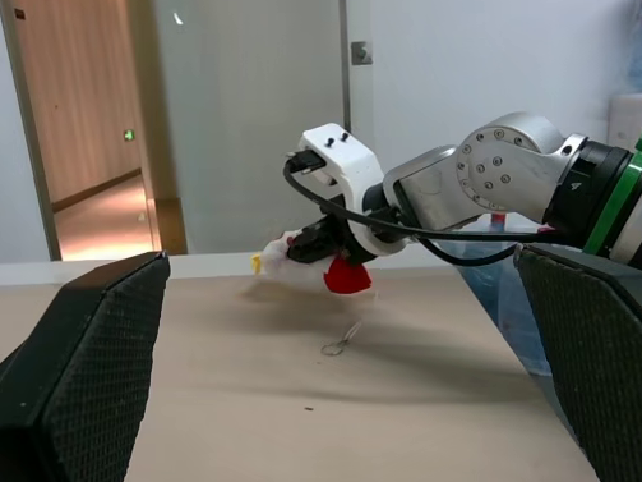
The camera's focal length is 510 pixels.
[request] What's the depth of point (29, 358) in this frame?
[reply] That's 0.061 m.
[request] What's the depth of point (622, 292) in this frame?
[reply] That's 0.073 m.
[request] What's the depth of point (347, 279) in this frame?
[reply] That's 0.441 m.
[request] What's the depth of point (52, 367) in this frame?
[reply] That's 0.059 m.
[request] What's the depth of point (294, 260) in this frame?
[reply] That's 0.456 m.
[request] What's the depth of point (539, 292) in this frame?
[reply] That's 0.093 m.
